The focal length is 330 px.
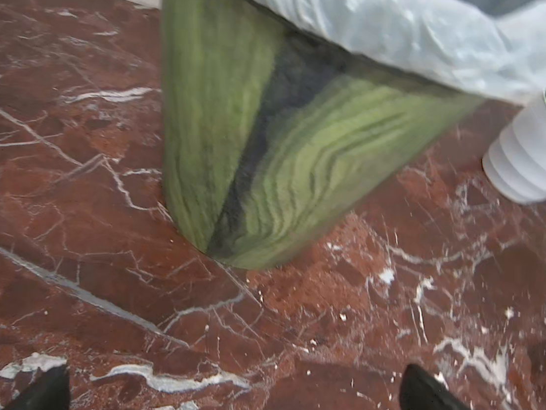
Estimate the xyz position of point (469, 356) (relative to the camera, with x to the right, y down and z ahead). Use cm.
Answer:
(20.0, 14.6, 37.5)

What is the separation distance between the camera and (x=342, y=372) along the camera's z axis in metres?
0.317

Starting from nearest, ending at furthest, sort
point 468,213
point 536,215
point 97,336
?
point 97,336 < point 468,213 < point 536,215

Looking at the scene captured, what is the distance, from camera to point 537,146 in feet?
1.532

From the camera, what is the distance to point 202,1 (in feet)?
0.450

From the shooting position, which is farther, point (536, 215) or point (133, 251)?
point (536, 215)

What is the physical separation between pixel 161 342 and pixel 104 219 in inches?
4.74

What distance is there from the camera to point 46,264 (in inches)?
10.48

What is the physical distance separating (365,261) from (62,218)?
1.038ft

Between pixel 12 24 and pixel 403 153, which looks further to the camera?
pixel 12 24

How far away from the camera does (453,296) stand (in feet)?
1.338

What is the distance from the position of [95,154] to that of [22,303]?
151mm

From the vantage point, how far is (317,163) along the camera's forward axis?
0.187m

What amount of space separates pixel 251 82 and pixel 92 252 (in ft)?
0.733

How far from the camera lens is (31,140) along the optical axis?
1.030ft

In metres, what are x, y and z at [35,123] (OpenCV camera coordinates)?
(-0.254, -0.081, 0.324)

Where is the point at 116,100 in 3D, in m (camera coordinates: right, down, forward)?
(-0.188, -0.117, 0.376)

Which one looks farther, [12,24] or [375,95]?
[12,24]

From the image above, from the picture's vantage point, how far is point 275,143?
0.177 meters

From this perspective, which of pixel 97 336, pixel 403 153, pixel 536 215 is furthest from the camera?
pixel 536 215

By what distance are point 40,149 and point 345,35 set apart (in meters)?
0.330

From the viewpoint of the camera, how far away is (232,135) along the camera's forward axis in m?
0.183

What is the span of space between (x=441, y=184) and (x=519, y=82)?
0.406 metres
